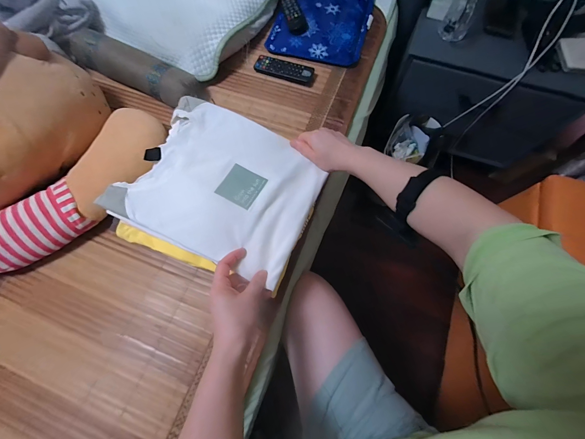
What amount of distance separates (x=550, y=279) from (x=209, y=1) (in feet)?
2.790

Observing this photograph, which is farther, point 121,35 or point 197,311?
point 121,35

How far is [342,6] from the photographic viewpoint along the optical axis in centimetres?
73.3

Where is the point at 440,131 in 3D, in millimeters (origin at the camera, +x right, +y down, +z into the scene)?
(520, -311, 928)

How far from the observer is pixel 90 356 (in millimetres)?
450

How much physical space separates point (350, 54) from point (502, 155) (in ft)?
2.622

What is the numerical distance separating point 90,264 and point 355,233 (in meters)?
0.834

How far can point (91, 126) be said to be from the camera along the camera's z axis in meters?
0.561

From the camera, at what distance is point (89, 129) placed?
55.8cm

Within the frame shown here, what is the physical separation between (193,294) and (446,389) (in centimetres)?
85.2

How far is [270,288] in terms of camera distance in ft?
1.271

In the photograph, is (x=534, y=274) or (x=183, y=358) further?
(x=183, y=358)

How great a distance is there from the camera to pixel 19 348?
1.508 ft

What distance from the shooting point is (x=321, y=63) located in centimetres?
69.0

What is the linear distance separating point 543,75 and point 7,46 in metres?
1.310

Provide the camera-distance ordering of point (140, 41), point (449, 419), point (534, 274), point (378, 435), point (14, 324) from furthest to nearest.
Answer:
point (449, 419)
point (140, 41)
point (14, 324)
point (378, 435)
point (534, 274)

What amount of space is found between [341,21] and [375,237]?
0.695m

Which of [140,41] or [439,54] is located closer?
[140,41]

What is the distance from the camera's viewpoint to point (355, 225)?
3.396 feet

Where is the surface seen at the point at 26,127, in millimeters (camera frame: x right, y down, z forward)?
(-472, -163, 467)

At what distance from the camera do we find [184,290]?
0.491 m

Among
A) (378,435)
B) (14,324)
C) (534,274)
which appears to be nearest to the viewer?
(534,274)

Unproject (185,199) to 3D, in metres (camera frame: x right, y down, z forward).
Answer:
(-0.171, -0.032, 0.420)
